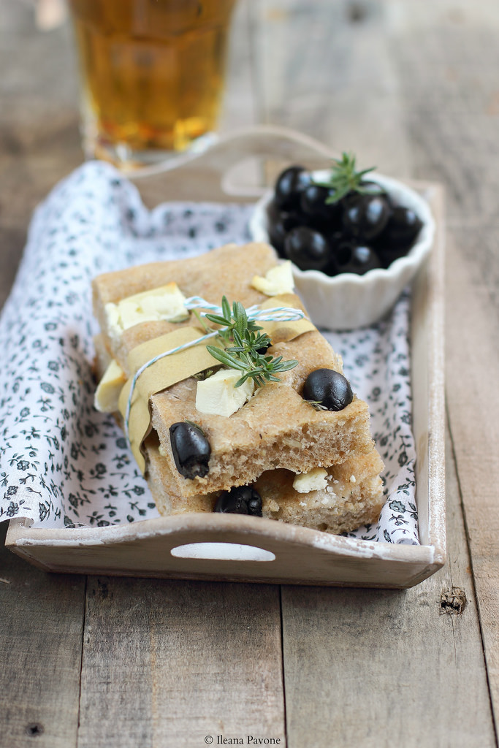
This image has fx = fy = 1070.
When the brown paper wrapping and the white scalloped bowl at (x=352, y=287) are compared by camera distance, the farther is the white scalloped bowl.
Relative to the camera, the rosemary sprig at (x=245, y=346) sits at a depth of 395 mm.
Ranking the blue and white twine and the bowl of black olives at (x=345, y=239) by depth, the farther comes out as the bowl of black olives.
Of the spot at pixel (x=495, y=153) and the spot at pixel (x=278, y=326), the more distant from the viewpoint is the spot at pixel (x=495, y=153).
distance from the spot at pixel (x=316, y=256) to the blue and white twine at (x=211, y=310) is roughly 76 mm
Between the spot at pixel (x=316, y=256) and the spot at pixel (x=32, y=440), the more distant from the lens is the spot at pixel (x=316, y=256).
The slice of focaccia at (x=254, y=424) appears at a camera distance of 379 mm.
